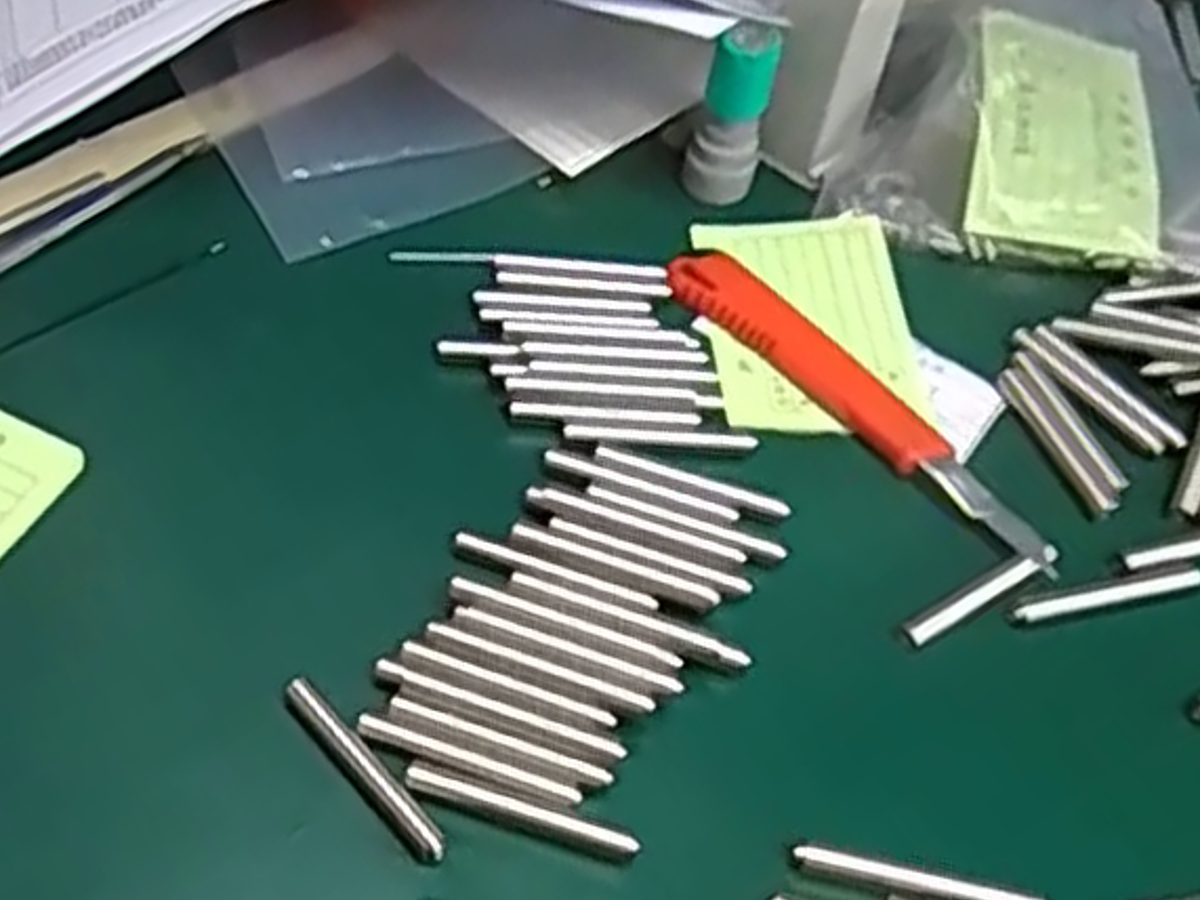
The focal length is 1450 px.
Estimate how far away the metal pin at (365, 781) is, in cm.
36.2
